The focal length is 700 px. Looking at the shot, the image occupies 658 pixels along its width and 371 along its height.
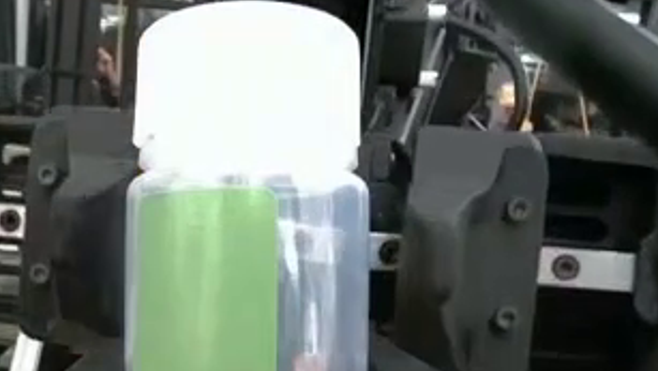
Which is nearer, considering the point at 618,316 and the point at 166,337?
the point at 166,337

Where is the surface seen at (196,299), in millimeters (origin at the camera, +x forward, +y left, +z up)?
(83, 16, -14)

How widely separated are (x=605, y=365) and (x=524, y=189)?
5.2 cm

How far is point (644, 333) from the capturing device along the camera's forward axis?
17.7cm

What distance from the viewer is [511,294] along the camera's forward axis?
0.15m

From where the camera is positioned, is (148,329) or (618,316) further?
(618,316)

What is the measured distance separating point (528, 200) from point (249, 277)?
90 mm

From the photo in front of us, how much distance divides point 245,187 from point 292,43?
0.02 meters

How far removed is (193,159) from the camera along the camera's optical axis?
3.53 inches

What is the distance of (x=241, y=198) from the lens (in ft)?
0.28

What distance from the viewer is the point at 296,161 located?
91 mm

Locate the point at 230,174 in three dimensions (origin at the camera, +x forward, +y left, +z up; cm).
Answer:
(8.8, 1.3, 0.1)

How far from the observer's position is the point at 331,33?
9.8 cm

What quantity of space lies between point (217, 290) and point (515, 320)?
88 mm

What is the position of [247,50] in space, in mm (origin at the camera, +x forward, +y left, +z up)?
(92, 11, 17)

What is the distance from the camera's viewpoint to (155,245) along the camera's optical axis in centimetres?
8.6

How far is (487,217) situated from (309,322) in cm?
7.6

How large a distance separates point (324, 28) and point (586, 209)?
112 millimetres

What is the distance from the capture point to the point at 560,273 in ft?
0.59

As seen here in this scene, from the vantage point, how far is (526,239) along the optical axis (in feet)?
0.52

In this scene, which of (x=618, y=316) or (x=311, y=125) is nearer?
(x=311, y=125)
